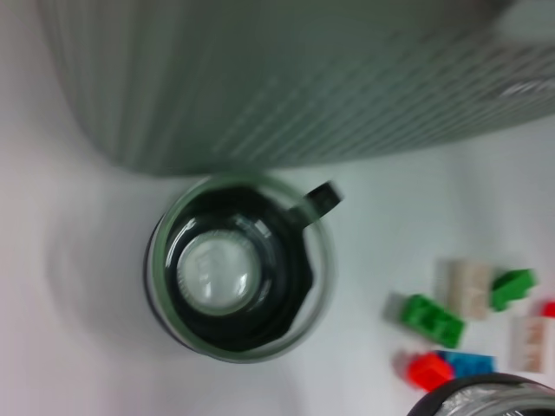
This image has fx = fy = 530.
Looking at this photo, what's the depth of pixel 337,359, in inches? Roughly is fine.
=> 11 inches
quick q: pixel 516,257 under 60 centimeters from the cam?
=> Yes
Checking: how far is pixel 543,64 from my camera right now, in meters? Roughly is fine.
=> 0.18 meters
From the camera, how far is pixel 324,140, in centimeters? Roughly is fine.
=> 23 centimeters
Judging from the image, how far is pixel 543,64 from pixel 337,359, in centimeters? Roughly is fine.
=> 16 centimeters
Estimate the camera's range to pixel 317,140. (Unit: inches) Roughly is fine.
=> 9 inches
